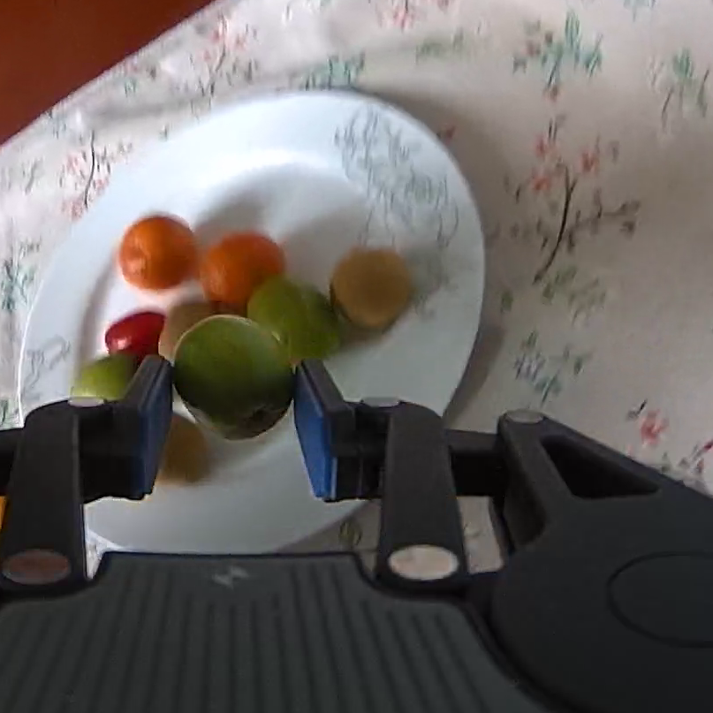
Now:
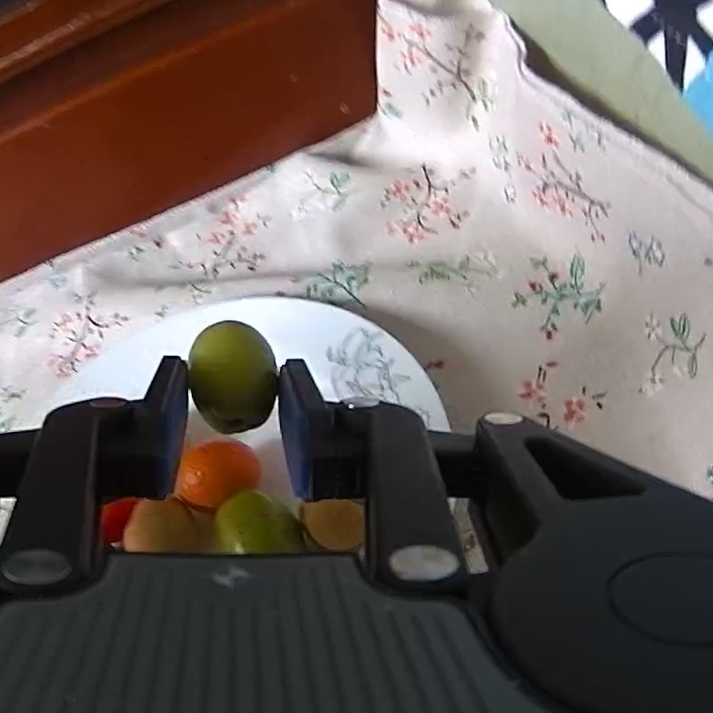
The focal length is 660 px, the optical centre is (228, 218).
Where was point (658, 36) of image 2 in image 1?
out of view
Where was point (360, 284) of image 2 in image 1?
[357, 70]
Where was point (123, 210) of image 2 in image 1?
[112, 48]
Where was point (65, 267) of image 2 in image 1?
[64, 114]
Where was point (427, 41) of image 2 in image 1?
out of view
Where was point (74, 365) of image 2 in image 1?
[87, 202]
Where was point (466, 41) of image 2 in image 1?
out of view
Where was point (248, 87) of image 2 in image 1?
out of view
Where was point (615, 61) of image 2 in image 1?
out of view
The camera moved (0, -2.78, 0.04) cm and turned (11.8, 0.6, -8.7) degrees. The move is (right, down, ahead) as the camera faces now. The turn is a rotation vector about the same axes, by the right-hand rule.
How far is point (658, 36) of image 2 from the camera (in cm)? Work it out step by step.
In image 1: out of view, so can't triangulate
Depth by eye ≈ 15.1 cm
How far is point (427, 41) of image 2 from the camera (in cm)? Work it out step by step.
In image 1: out of view, so can't triangulate
Depth by eye ≈ 29.2 cm
